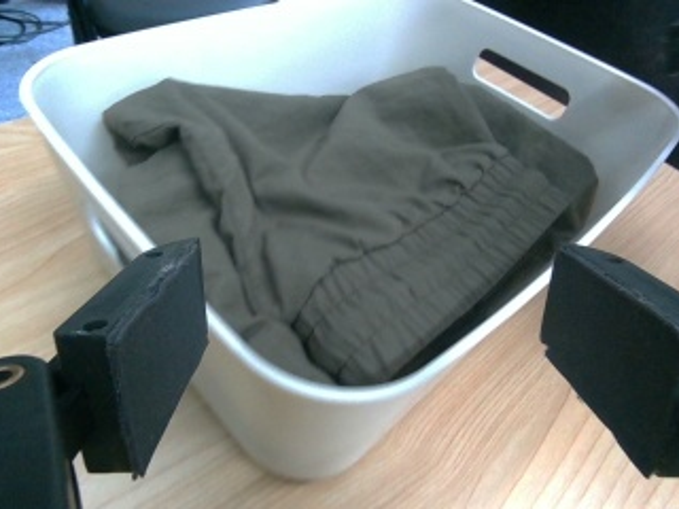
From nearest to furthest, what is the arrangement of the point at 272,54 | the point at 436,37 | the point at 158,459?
the point at 158,459 → the point at 272,54 → the point at 436,37

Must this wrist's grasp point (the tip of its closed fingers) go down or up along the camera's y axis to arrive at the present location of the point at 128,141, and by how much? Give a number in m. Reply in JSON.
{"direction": "up", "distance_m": 0.059}

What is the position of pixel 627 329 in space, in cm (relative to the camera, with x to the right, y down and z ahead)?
(4.8, 1.3, 7.7)

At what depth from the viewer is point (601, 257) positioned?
0.09m

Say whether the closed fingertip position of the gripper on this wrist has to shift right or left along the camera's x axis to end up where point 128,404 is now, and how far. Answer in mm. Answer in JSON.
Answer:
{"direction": "left", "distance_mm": 39}

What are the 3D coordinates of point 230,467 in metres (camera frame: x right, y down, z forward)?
(-0.044, 0.085, 0.182)

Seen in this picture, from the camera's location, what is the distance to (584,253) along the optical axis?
0.299ft

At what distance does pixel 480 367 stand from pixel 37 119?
0.22m

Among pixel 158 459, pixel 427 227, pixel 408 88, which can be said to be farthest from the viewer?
pixel 408 88

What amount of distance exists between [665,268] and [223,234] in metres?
0.29

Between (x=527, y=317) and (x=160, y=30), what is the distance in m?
0.24

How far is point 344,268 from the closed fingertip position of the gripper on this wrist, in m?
0.08

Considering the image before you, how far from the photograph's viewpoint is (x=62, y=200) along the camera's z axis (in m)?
0.26

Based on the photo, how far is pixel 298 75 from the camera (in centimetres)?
28.8

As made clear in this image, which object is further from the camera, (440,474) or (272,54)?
(272,54)

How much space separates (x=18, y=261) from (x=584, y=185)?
12.41 inches

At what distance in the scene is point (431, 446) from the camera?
0.20m

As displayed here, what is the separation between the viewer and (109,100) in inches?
8.42

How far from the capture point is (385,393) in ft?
0.36

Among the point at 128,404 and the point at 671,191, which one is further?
the point at 671,191

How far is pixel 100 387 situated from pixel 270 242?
0.14 metres

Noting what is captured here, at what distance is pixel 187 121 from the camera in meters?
0.19

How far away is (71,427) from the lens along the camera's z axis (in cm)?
6.3

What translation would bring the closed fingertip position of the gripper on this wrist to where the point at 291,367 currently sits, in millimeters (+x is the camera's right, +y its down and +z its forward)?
(-26, 35, 59)

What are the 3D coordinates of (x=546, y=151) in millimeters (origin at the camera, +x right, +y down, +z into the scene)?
(127, -63, 284)

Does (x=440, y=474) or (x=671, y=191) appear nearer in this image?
(x=440, y=474)

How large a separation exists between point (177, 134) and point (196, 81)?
6.2 centimetres
